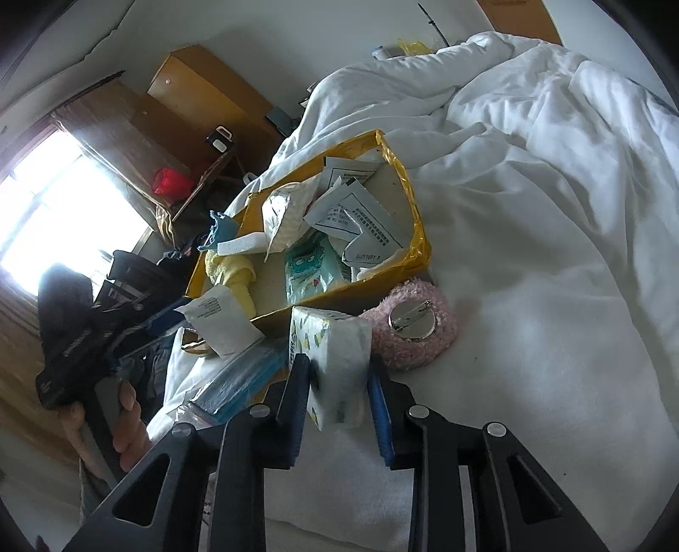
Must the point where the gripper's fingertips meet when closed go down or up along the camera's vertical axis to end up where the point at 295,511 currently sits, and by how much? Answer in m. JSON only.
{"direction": "down", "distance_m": 0.090}

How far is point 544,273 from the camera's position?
0.146m

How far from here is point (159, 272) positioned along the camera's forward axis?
52.01 inches

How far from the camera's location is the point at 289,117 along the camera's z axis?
2125 mm

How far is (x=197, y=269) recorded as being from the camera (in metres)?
0.349

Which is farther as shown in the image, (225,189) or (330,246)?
(225,189)

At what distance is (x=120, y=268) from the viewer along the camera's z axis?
123.2 centimetres

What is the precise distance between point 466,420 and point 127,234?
8.125ft

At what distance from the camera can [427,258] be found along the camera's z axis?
0.155 m

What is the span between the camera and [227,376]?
0.544 ft

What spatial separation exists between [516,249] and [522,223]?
0.027m

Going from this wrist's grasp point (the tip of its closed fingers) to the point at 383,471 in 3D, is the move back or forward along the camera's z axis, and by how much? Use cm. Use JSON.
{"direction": "back", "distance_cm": 2.1}

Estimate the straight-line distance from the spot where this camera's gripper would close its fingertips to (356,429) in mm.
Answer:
41

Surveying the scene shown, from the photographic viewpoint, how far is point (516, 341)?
11.6 centimetres

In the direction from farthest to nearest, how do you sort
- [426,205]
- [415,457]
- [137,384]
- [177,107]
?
1. [177,107]
2. [137,384]
3. [426,205]
4. [415,457]

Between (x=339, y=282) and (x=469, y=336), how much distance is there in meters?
0.108

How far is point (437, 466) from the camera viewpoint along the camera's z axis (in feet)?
0.174

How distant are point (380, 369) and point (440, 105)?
0.709 m

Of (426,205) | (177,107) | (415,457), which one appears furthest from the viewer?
(177,107)

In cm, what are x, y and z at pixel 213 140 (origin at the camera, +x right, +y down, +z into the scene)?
(-97.6, -121.7, 166.1)

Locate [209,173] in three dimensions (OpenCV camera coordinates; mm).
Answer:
(-953, -902, 1661)

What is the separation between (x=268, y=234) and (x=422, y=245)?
0.143 metres

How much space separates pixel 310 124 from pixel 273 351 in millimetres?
567

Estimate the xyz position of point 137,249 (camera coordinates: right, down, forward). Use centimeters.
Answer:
(-165.0, -37.0, 169.5)

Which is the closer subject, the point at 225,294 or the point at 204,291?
the point at 225,294

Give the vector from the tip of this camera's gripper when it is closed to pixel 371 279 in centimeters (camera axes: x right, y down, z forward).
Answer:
(2.1, -4.5, 3.2)

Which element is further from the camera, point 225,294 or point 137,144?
point 137,144
